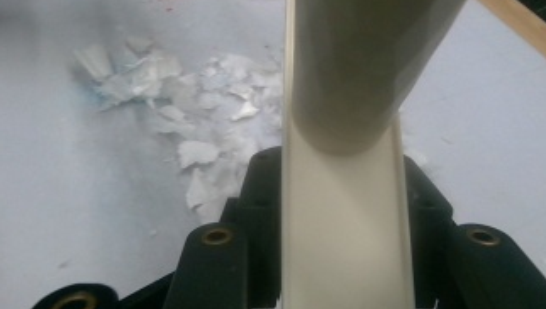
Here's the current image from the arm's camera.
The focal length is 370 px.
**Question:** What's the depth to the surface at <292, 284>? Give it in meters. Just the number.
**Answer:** 0.072

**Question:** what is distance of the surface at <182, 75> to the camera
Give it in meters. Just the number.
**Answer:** 0.296

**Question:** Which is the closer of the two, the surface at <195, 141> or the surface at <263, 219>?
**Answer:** surface at <263, 219>

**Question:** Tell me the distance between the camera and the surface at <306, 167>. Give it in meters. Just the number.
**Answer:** 0.085

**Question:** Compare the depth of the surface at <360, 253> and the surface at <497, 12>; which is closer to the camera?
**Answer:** surface at <360, 253>

